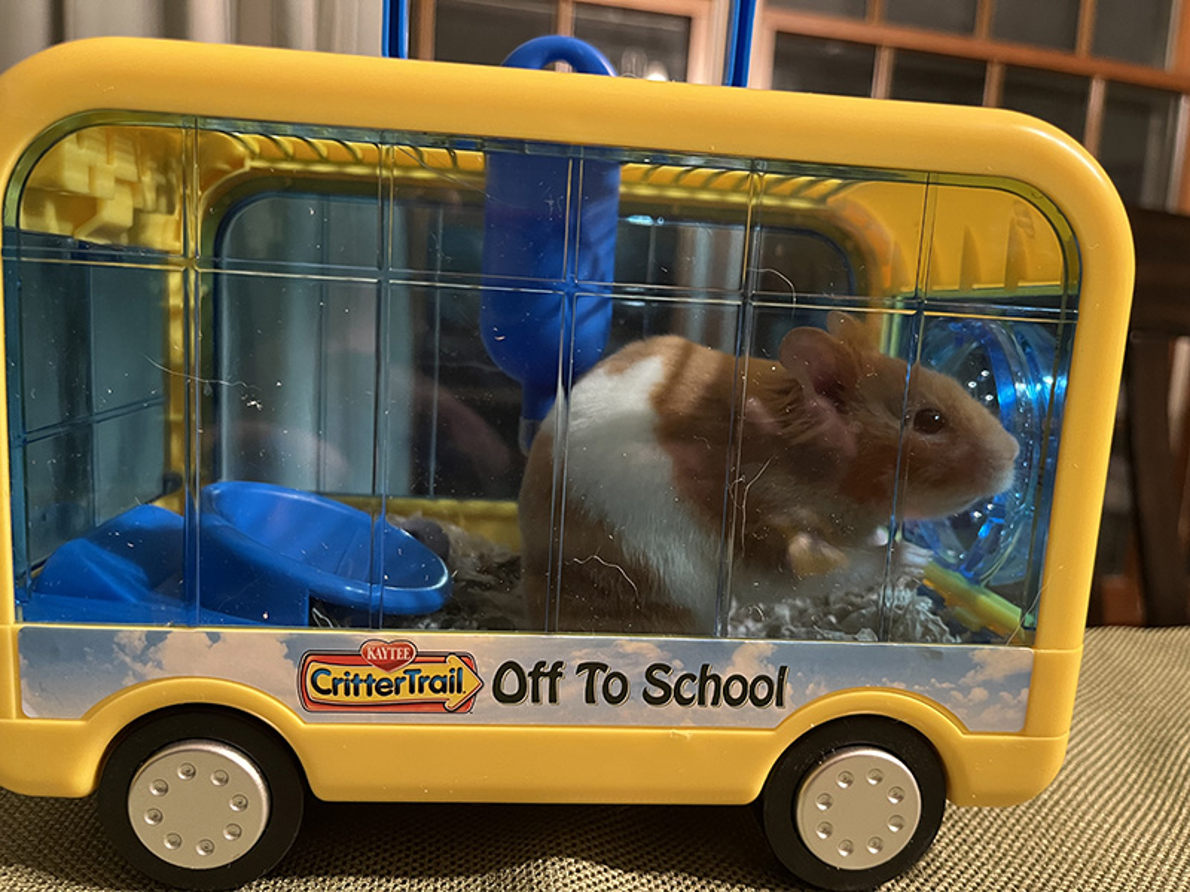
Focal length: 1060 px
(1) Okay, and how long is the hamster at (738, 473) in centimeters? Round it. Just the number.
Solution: 12
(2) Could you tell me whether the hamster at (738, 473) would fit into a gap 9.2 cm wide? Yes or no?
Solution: yes
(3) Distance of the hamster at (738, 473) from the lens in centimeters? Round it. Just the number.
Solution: 27
